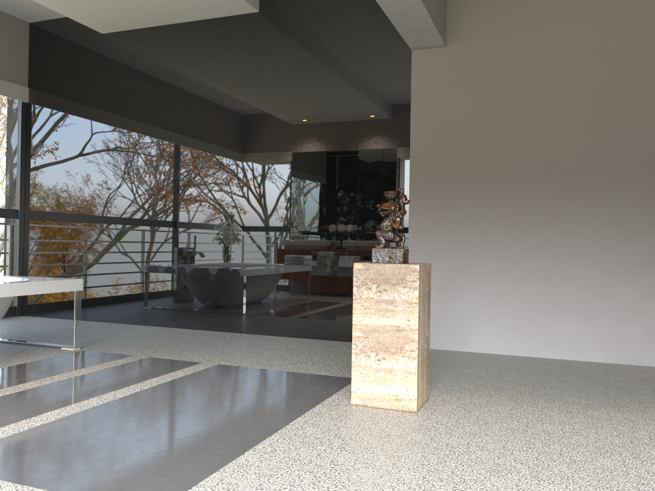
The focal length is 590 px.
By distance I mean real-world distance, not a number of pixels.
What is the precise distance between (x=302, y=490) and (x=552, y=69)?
354 centimetres

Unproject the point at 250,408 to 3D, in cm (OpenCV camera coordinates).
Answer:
(-36, 77, 280)

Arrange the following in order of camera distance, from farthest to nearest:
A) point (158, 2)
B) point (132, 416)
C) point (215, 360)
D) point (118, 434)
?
point (158, 2) → point (215, 360) → point (132, 416) → point (118, 434)

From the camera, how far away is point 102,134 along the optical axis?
5.69 meters

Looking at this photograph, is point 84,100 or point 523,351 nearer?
point 523,351

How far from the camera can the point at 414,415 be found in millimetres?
2734

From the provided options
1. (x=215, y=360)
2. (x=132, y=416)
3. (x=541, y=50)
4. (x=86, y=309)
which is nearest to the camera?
(x=132, y=416)

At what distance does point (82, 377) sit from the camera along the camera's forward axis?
3369mm

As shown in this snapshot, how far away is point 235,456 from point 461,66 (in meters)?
3.41

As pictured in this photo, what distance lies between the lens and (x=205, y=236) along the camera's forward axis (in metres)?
5.26

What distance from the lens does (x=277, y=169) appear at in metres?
5.01

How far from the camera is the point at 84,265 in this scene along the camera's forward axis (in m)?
5.75

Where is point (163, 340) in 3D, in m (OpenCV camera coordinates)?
(-1.30, 0.75, 4.70)

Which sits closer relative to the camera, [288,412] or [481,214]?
[288,412]

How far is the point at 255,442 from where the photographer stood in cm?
232

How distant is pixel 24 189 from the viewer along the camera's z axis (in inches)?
238

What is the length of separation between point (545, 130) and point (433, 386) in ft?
6.91

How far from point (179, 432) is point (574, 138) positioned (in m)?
3.31

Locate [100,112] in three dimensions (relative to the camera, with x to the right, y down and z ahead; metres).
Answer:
(-2.19, -1.29, 5.69)

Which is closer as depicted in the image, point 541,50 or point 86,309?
point 541,50

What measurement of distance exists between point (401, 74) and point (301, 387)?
8.67 ft

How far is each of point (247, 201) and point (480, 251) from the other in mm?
2012

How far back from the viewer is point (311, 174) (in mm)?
4901
